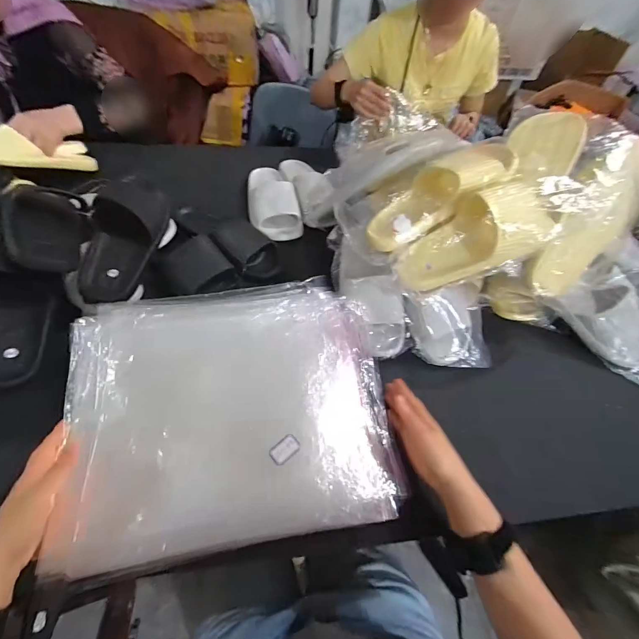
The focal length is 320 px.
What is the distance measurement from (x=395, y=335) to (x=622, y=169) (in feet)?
1.327

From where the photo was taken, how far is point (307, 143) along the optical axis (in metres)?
1.325

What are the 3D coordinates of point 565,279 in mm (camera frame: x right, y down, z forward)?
(402, -64, 530)

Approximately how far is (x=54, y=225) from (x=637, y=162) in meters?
0.926

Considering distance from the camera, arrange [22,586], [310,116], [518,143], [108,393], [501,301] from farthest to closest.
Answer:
[310,116], [501,301], [518,143], [108,393], [22,586]

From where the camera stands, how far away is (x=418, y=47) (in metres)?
0.942

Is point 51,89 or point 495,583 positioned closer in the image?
point 495,583

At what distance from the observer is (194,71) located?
1.243m

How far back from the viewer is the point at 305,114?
1.266 metres

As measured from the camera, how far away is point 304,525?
37.5 cm

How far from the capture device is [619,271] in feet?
2.036

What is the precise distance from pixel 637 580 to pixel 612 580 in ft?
0.137

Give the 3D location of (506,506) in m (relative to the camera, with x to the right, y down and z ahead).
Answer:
(0.512, 0.513, 0.879)

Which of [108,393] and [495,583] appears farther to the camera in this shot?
[108,393]

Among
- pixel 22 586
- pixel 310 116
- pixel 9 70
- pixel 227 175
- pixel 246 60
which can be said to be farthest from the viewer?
pixel 246 60

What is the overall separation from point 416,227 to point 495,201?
11.1cm

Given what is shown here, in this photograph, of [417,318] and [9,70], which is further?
[9,70]

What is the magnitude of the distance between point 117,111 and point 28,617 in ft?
3.391

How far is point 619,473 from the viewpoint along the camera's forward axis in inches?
27.29

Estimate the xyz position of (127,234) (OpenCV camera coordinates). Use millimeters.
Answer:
(-338, -149, 567)

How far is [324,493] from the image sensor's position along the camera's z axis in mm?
390

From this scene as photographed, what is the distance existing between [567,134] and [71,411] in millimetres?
838

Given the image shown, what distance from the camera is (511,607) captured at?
33.5cm
